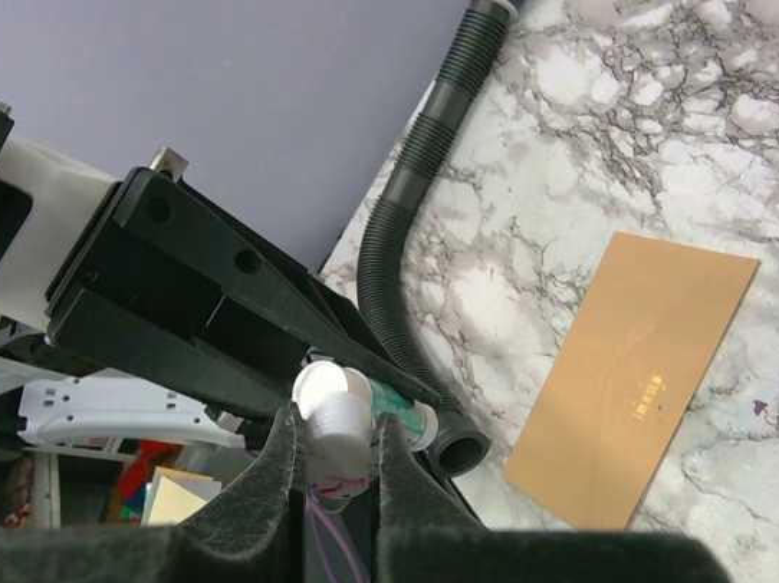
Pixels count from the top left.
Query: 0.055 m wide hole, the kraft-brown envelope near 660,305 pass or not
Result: No
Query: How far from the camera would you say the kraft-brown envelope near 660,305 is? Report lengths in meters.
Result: The depth is 0.405 m.
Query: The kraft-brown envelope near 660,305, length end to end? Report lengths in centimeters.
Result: 21.7 cm.
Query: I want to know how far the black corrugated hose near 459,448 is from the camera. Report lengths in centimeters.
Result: Roughly 48.4 cm.
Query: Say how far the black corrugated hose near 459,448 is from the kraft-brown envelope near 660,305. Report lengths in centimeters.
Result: Just about 19.5 cm.
